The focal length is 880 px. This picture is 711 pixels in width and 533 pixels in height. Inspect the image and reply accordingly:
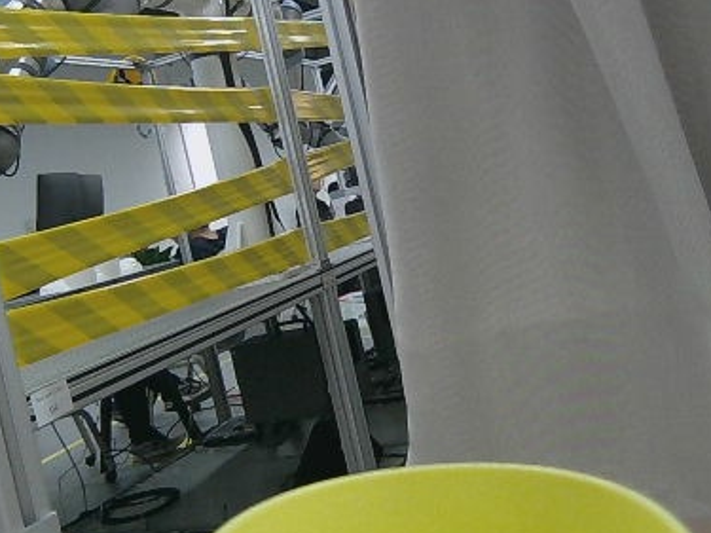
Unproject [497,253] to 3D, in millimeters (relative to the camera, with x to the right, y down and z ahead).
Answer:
(152, -14, 938)

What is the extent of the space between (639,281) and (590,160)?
13.3cm

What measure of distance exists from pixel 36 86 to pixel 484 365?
95.8 centimetres

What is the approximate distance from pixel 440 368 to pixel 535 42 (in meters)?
0.361

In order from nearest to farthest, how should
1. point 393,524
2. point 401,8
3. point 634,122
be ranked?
point 393,524, point 634,122, point 401,8

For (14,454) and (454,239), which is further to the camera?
(454,239)

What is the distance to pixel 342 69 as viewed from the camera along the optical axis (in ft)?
3.230

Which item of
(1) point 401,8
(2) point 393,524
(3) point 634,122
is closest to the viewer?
(2) point 393,524

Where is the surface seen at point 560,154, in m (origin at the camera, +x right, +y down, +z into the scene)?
(0.214, -0.117, 0.910)

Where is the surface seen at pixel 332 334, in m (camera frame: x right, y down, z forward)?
(-0.057, 0.171, 2.243)

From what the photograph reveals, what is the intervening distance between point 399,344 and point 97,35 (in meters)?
1.026

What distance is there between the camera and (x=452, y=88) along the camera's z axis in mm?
949

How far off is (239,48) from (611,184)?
1484 millimetres

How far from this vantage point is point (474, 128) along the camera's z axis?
944 millimetres

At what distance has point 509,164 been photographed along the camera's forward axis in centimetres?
93.0

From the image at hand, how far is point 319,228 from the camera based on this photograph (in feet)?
7.597

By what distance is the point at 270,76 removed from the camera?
2.223 m

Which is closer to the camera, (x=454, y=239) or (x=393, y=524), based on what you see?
(x=393, y=524)

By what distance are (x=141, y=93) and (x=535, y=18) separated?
3.464ft

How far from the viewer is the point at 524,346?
0.934m

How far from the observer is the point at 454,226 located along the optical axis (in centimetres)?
94.8

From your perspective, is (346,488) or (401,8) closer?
(346,488)

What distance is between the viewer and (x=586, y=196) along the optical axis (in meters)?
0.900
